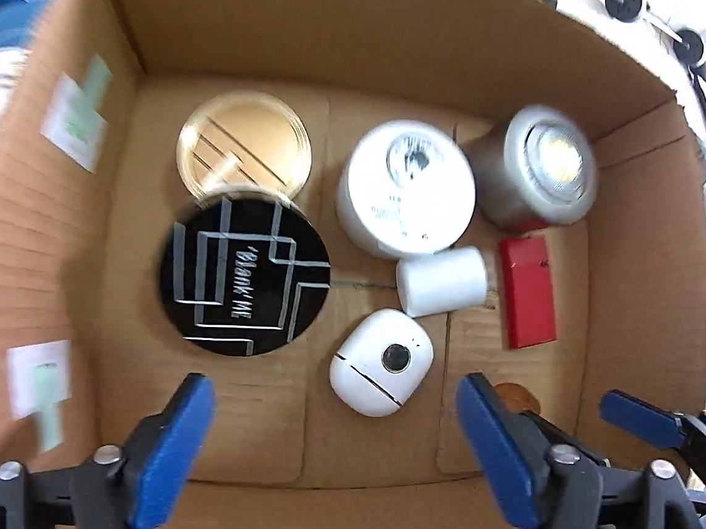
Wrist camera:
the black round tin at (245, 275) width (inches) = 2.9
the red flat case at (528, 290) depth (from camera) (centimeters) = 21.2
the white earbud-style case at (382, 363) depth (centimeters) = 18.3
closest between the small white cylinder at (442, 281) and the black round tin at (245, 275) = black round tin
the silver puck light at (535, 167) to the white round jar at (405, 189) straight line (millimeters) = 70
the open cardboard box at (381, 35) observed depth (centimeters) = 16.1
